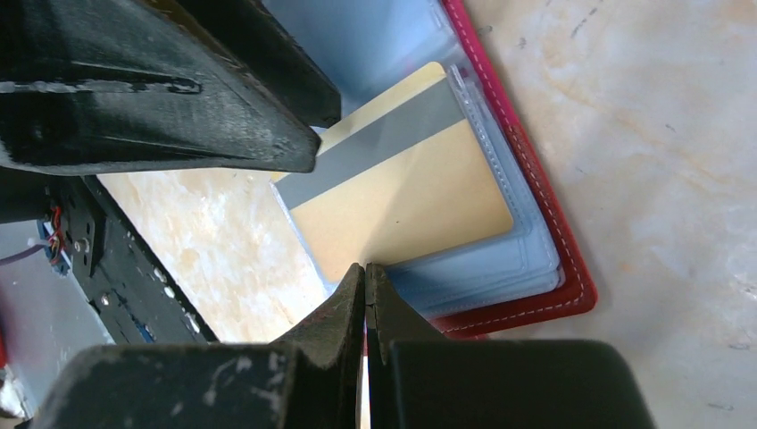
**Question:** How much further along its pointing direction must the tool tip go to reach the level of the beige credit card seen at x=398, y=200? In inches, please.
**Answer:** around 0.4 in

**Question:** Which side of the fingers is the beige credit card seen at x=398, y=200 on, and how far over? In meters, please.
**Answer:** 0.011 m right

